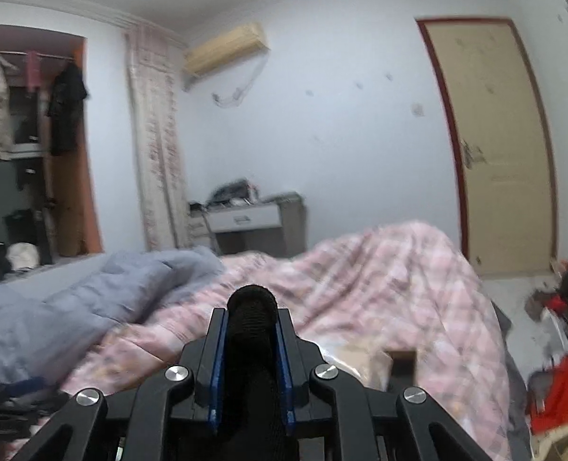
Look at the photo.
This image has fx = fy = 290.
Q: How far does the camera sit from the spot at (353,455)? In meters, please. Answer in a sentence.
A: From the viewpoint of this photo, the spot at (353,455) is 0.05 m away.
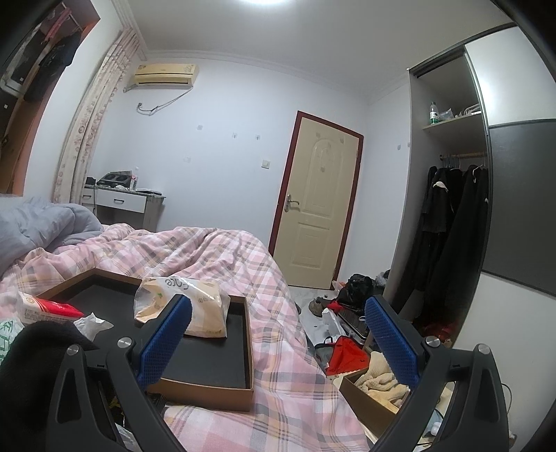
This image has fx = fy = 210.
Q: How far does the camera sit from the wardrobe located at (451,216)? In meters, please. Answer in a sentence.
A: From the viewpoint of this photo, the wardrobe located at (451,216) is 0.81 m away.
